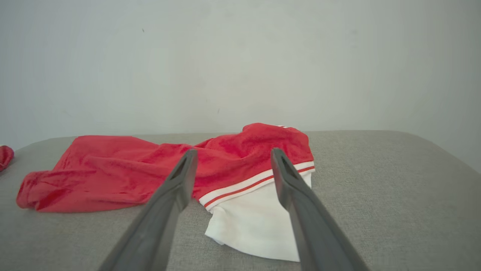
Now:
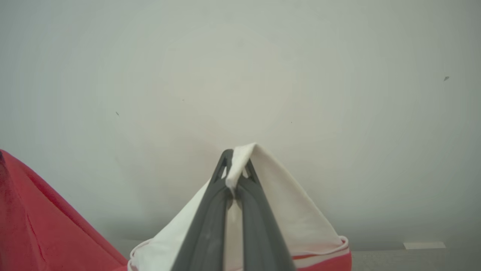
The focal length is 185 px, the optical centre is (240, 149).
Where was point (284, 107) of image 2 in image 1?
[261, 33]
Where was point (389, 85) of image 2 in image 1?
[320, 27]
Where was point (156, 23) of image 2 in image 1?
out of view
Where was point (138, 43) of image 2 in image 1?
out of view
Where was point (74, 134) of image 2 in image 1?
[95, 38]
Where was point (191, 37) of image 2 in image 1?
out of view
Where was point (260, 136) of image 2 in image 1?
[244, 53]
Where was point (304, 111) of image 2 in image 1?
[273, 38]
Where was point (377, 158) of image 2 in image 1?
[312, 76]
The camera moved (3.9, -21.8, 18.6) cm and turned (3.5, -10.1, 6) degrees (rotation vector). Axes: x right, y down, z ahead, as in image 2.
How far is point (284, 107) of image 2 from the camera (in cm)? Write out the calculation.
Same point in image 1: (261, 33)
Lens distortion: small
With the camera's turn undone = (261, 33) rotated by (-3.5, 10.1, -6) degrees = (282, 42)
Disparity in y = 42 - 107 = -65 px
Pixels from centre = 42 - 149 = -107 px
Depth = (focal length * move down - pixels from centre * move ahead) / disparity = (185 * (-21.8) - (-107) * 18.6) / (-65) = (-4033 - (-1990.2)) / (-65) = -2042.8 / (-65) = 31.4 cm
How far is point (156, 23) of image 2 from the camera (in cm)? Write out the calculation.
Same point in image 1: out of view, so can't triangulate
Estimated depth: about 29.0 cm
